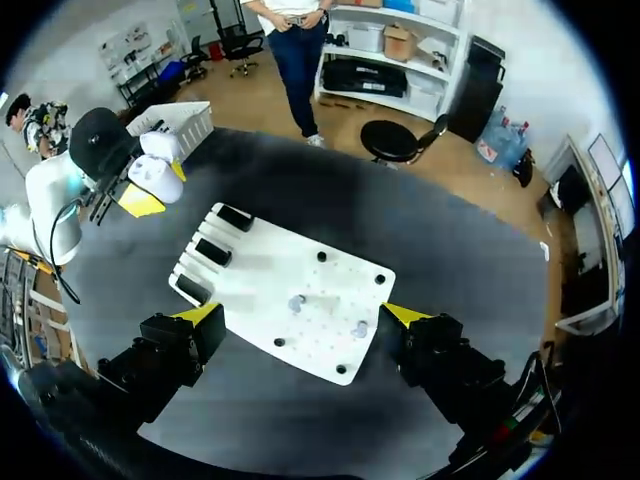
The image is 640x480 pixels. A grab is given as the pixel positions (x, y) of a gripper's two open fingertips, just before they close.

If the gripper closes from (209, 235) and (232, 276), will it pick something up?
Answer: Yes

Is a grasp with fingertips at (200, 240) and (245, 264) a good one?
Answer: Yes

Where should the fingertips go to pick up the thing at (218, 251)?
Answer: [[210, 269], [225, 243]]

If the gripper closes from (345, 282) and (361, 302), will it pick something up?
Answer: No

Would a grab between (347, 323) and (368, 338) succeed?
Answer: Yes

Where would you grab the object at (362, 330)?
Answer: [[348, 321], [368, 340]]

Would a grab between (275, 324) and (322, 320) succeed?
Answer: No

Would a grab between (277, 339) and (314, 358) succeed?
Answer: No

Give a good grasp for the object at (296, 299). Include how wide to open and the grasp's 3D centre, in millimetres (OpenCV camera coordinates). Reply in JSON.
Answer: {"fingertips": [[284, 298], [312, 307]], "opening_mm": 35, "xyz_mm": [-12, 84, 245]}

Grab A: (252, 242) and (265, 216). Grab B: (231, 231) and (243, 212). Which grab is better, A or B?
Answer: B

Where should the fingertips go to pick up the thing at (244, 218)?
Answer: [[231, 234], [244, 209]]

